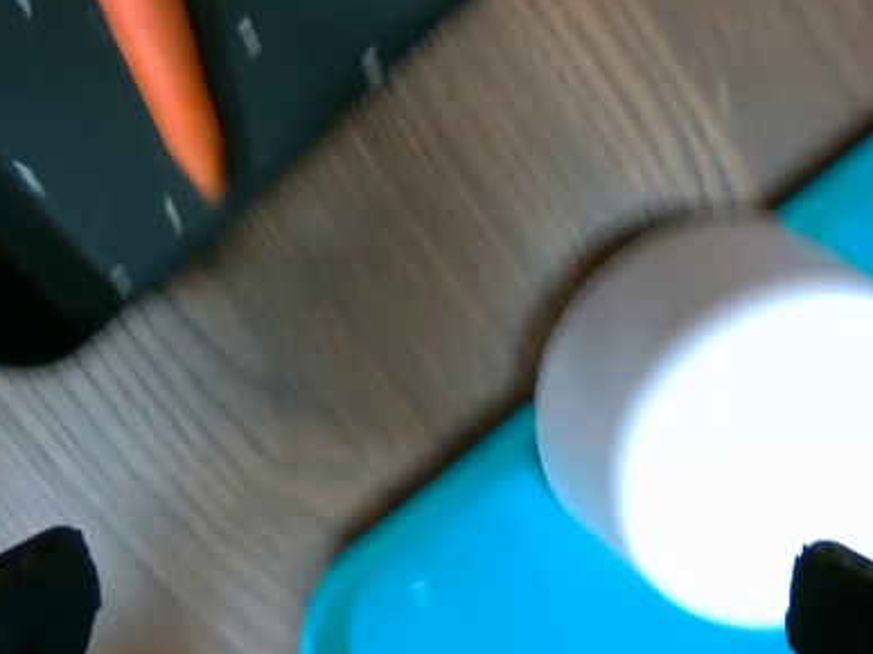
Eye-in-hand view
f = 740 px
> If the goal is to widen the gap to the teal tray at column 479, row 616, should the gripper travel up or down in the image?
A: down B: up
B: up
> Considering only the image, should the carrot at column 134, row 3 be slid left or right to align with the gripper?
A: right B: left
A: right
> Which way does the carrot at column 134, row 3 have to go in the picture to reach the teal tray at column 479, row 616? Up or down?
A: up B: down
B: down
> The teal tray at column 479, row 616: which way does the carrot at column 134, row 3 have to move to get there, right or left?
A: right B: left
A: right
